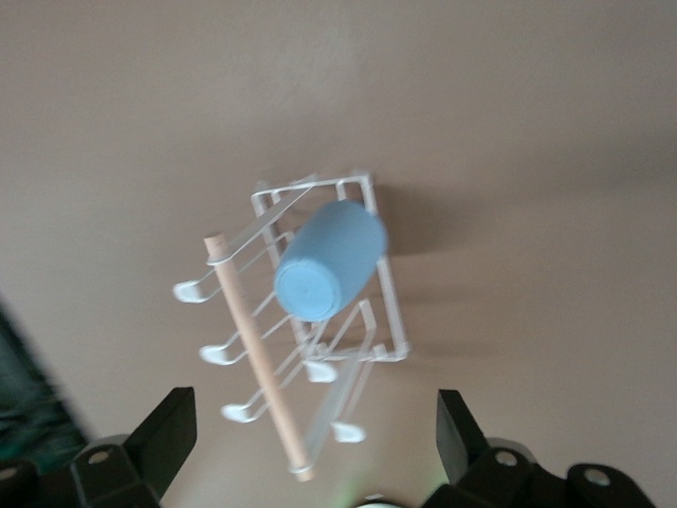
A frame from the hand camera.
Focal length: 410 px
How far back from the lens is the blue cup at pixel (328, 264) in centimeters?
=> 28.7
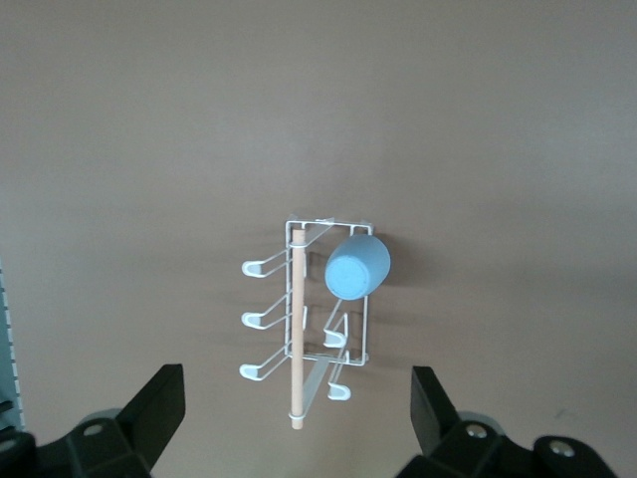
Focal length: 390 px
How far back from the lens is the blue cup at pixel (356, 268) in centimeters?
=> 43.6
